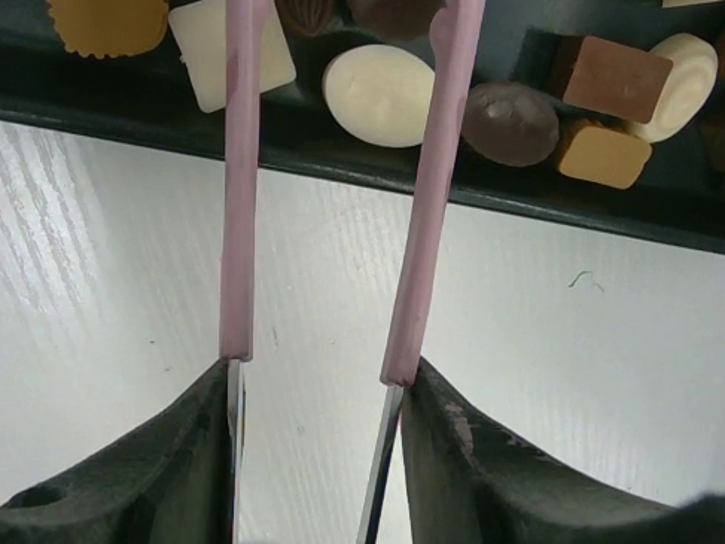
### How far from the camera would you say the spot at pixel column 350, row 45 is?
18.5 cm.

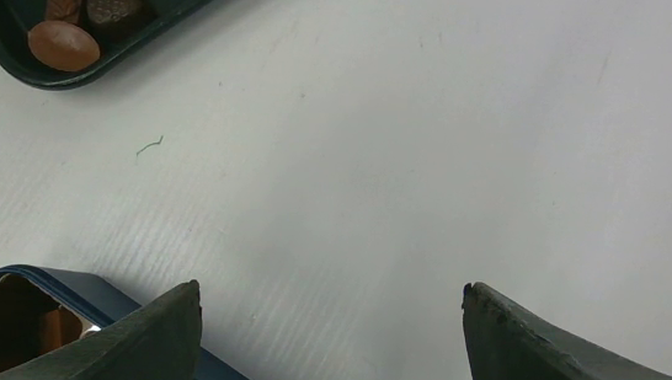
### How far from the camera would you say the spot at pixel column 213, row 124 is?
28.2 cm.

